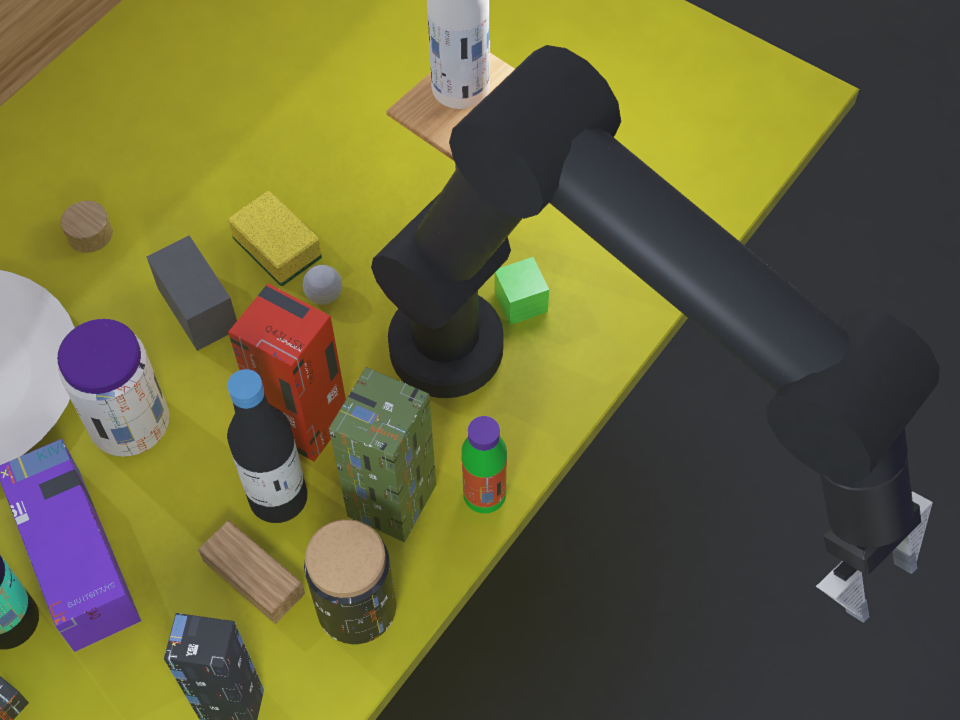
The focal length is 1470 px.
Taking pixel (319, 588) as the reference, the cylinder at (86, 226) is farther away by 0.32 m.
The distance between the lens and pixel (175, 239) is 1.66 m.
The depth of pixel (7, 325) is 1.60 m.
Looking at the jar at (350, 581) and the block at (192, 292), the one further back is the block.
